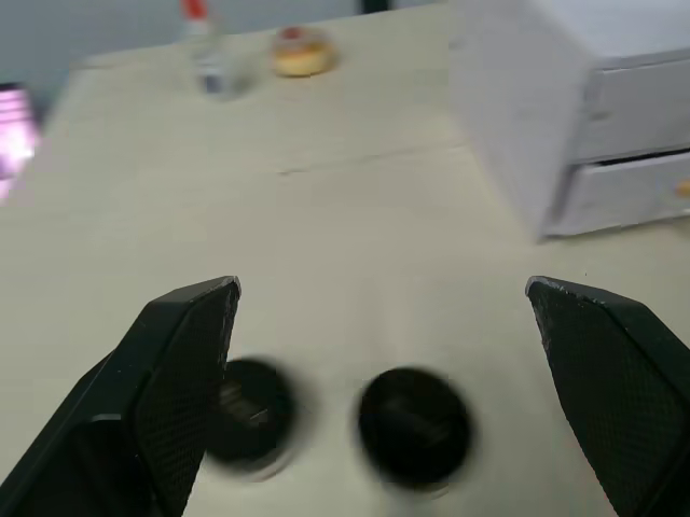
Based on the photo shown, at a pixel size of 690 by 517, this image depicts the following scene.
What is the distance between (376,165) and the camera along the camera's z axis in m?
0.360

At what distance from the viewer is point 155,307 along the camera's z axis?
0.239 feet

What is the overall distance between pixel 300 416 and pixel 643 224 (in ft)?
0.832

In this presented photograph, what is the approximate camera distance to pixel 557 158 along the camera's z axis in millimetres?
232

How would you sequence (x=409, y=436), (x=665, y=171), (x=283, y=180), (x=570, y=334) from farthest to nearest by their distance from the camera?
(x=283, y=180) → (x=665, y=171) → (x=409, y=436) → (x=570, y=334)

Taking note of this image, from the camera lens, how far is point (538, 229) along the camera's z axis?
26.7 cm

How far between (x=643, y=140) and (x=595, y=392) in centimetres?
21.7

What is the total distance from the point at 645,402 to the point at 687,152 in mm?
255

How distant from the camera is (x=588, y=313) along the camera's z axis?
77 millimetres

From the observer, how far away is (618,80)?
205mm

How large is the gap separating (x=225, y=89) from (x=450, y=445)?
0.420m

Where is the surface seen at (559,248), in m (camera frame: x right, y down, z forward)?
(0.139, -0.005, 0.272)

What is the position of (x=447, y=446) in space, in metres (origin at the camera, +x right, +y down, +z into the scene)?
(0.042, 0.077, 0.171)

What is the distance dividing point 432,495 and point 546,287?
12.8 centimetres

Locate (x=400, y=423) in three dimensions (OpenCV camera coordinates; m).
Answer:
(0.024, 0.071, 0.179)

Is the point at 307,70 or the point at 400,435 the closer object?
the point at 400,435

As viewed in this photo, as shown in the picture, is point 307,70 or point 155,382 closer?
point 155,382

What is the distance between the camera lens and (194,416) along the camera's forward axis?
0.072 m

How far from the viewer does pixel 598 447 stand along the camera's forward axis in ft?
0.240

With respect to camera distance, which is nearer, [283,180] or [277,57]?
[283,180]

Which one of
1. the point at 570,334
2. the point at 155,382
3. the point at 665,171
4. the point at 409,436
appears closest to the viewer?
the point at 155,382

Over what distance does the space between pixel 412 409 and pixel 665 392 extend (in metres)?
0.133

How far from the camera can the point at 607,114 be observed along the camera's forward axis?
0.217 meters
